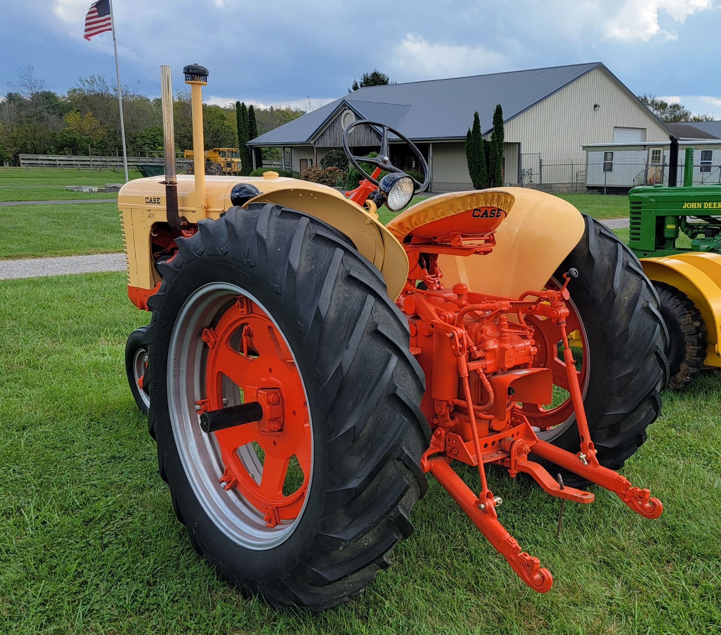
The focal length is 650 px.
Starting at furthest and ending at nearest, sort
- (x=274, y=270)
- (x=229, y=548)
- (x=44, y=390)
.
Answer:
1. (x=44, y=390)
2. (x=229, y=548)
3. (x=274, y=270)

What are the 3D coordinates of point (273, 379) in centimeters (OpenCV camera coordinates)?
(-32, 23, 239)

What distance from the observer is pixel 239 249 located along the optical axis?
208 centimetres

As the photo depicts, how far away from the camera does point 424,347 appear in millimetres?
2439

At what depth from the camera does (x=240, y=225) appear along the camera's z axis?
2.12 meters

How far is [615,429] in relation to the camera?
110 inches

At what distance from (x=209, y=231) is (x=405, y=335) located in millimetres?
779

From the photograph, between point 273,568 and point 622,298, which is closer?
point 273,568

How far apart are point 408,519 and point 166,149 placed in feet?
6.69

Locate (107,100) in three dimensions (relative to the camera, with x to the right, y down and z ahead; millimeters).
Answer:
(-20944, -17974, 53656)

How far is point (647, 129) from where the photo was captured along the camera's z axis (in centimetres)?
3553

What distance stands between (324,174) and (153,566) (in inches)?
1052

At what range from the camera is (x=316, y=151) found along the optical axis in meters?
36.2

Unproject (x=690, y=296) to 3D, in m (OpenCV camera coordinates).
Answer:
(2.16, -0.14, 4.25)

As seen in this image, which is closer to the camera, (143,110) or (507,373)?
(507,373)

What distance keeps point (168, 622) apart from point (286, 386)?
893 millimetres

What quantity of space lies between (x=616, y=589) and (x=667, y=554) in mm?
360

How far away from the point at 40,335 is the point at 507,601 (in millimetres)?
4804

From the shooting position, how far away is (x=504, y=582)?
237cm

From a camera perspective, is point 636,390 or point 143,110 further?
point 143,110

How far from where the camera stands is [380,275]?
2.04 m

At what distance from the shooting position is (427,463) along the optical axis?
235 centimetres

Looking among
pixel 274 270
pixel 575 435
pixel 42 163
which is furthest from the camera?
pixel 42 163
